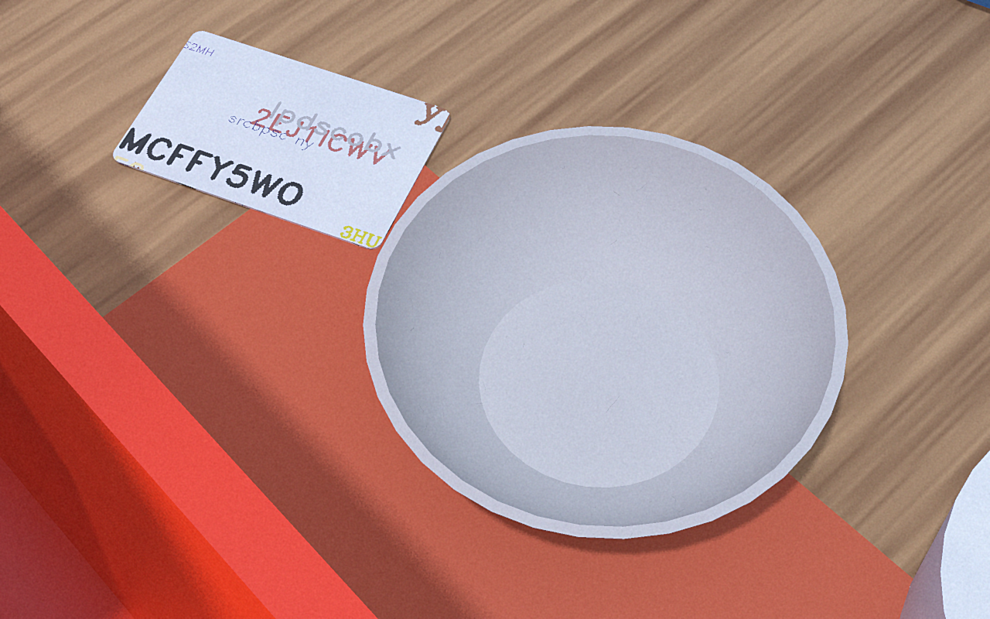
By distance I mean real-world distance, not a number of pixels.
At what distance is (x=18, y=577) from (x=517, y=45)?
21.6 centimetres

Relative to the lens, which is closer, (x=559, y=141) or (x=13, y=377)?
(x=13, y=377)

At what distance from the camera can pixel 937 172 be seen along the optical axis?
475mm

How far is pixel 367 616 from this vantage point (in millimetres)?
222

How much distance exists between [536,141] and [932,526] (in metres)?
0.143

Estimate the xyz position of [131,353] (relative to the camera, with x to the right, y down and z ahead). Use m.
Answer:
(-0.054, 0.007, 0.245)

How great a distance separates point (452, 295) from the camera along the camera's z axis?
17.14 inches

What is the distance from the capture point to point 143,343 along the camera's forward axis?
444 mm

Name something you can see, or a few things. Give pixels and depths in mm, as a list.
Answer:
- bowl [605,332]: 440 mm

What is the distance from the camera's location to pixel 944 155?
0.478 meters

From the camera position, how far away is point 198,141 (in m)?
0.480

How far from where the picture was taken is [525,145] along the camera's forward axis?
1.425 ft

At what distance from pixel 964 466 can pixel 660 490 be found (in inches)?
3.22

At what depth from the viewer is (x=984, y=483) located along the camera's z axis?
36.7cm

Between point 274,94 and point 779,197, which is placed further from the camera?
point 274,94

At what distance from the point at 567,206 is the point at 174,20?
148mm

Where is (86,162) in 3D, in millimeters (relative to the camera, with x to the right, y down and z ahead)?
(-120, -43, 479)

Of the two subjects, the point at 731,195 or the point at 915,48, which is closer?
the point at 731,195
